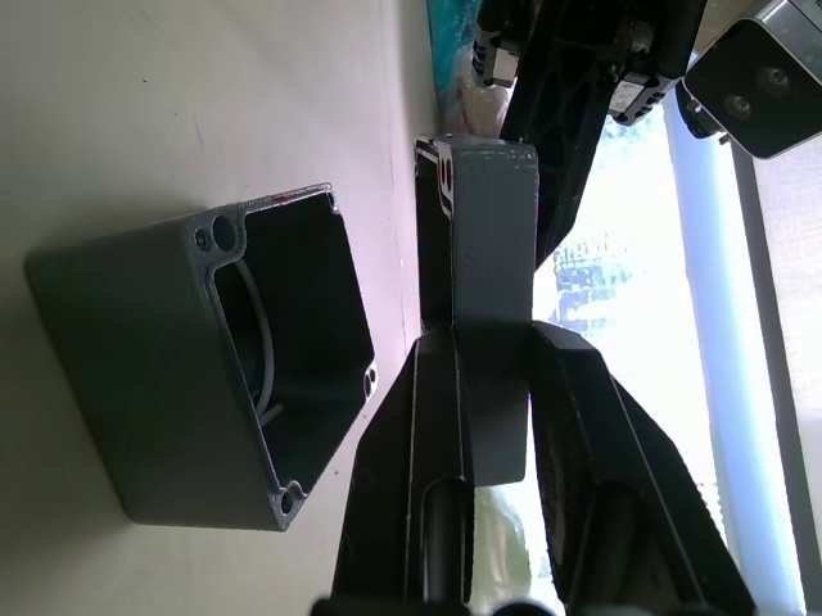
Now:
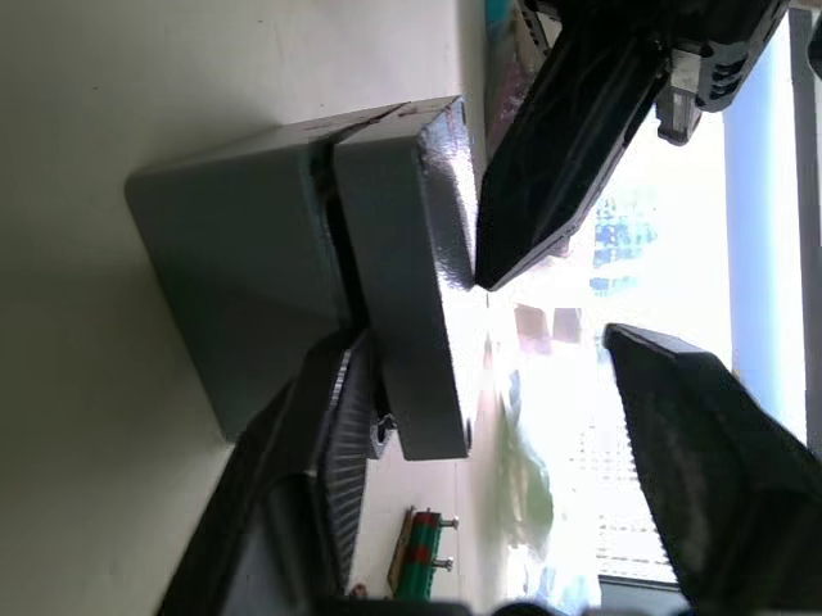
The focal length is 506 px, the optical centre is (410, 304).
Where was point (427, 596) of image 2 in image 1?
out of view
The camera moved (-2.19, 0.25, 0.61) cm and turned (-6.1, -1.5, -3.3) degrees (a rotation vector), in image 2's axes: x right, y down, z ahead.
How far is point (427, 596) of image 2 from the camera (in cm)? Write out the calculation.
Same point in image 1: out of view, so can't triangulate
Depth by eye ~ 22.6 cm
